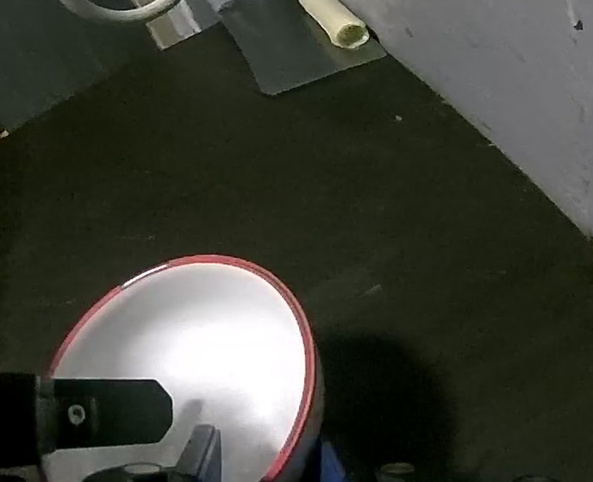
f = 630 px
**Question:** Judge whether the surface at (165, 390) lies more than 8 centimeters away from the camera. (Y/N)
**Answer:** Y

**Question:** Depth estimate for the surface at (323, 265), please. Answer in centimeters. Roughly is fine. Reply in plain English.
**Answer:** The surface at (323, 265) lies at roughly 27 centimeters from the camera.

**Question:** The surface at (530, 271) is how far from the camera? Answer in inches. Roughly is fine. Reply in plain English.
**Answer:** Measured from the camera, the surface at (530, 271) is 9 inches away.

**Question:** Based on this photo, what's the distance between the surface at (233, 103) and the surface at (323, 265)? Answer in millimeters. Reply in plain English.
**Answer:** The 3D distance between the surface at (233, 103) and the surface at (323, 265) comes to 173 millimeters.

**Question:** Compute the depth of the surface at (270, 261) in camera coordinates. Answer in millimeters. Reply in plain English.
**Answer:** The surface at (270, 261) lies at roughly 283 millimeters from the camera.

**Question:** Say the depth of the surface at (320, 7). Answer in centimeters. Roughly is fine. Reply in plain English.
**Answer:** Relative to the camera, the surface at (320, 7) sits at a depth of 42 centimeters.

